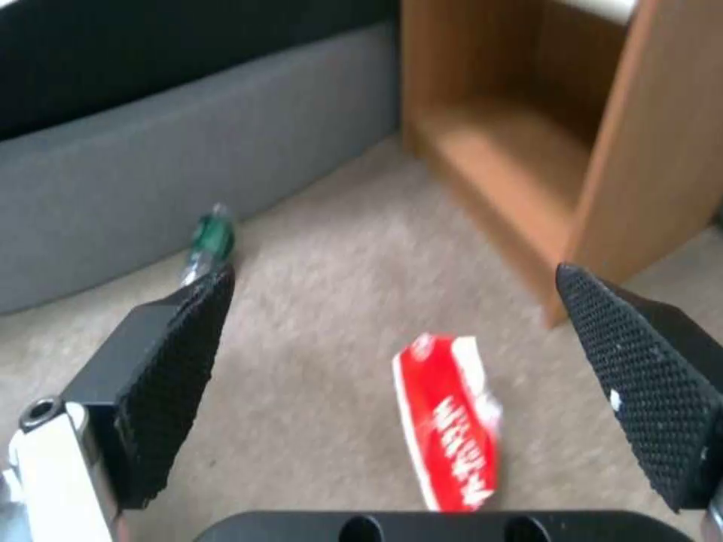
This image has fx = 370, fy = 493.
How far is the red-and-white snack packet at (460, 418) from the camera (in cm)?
39.2
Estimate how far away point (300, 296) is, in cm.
54.5
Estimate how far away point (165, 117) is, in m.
0.495
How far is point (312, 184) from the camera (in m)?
0.691
